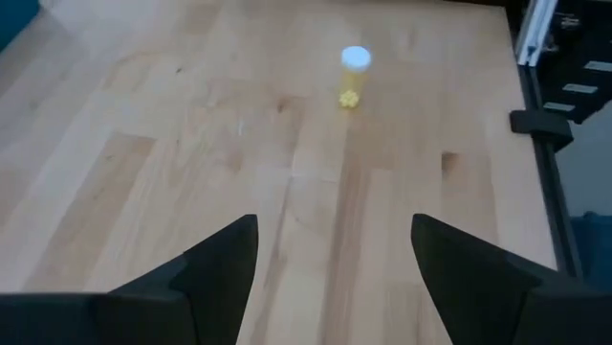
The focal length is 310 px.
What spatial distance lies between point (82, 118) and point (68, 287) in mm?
174

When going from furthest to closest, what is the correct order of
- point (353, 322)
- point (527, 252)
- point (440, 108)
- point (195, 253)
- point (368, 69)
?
point (368, 69)
point (440, 108)
point (527, 252)
point (353, 322)
point (195, 253)

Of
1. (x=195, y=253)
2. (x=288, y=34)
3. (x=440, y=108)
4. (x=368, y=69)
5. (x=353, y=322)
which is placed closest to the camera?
(x=195, y=253)

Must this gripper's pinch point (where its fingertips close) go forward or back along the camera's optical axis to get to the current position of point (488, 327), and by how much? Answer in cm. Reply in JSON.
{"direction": "back", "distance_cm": 4.1}

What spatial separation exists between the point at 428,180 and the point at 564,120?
16.3 centimetres

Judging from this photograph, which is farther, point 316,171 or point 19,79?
point 19,79

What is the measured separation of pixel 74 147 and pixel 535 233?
436 millimetres

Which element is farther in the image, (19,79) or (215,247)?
(19,79)

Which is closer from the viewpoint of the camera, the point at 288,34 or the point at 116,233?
the point at 116,233

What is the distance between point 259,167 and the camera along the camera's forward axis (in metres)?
0.29

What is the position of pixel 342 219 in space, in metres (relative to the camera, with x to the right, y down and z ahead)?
(0.030, 0.038, 0.269)

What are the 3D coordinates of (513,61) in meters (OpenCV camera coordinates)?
(0.241, -0.134, 0.361)

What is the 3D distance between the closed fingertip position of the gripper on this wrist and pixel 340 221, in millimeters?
161

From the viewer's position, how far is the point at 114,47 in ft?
1.22

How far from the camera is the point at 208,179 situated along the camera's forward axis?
0.942 ft

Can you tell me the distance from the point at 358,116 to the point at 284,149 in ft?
0.28

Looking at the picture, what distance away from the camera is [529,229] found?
0.870 ft

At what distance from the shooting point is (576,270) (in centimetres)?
24.7

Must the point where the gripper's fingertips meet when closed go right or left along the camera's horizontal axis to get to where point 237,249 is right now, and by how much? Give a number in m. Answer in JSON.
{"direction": "left", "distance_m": 0.030}

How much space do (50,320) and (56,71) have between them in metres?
0.43

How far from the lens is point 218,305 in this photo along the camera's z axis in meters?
0.07

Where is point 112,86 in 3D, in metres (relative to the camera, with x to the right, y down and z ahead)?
(-0.218, -0.099, 0.341)

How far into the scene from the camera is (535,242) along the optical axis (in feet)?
0.85

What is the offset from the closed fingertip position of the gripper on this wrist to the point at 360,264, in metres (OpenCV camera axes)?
(0.032, 0.053, 0.141)

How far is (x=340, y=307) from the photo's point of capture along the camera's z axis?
23.6 centimetres

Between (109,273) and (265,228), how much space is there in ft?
0.42

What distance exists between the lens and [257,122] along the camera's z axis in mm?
319
